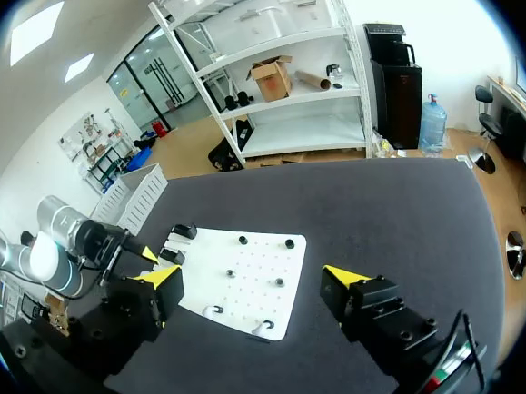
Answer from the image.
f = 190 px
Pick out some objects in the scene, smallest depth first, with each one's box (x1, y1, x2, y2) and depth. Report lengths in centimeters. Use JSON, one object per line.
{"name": "white hook", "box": [252, 320, 274, 339], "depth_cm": 21.4}
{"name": "white hook", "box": [202, 305, 223, 320], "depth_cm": 22.5}
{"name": "white pegboard", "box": [164, 228, 306, 340], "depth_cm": 26.9}
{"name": "white plastic basket", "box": [91, 163, 168, 235], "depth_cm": 44.8}
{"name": "brown cardboard tube", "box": [294, 71, 331, 90], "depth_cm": 101.9}
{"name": "cardboard box", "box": [246, 55, 292, 102], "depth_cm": 105.6}
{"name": "white metal shelf", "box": [221, 76, 360, 120], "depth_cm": 112.5}
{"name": "white metal shelf", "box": [242, 116, 366, 158], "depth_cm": 152.7}

